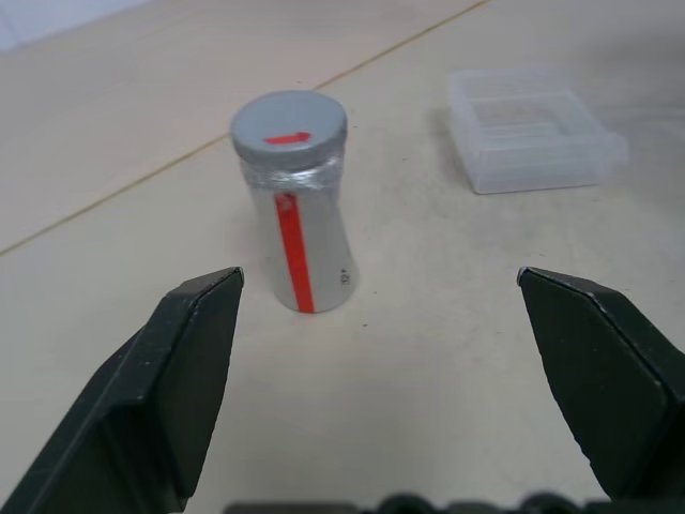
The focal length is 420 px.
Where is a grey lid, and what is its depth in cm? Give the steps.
Position in the image: (286, 129)
Endpoints: (230, 129), (346, 129)
Span in the image = 346 - 230 = 116 px
Actual span: about 4.7 cm
Depth = focal length * actual span / span in the image = 420 * 4.7 / 116 = 17.0 cm
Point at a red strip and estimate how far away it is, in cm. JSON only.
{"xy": [286, 200], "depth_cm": 17.9}
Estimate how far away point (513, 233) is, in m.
0.268
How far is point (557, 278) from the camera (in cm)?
9.0
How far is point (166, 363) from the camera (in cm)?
6.2
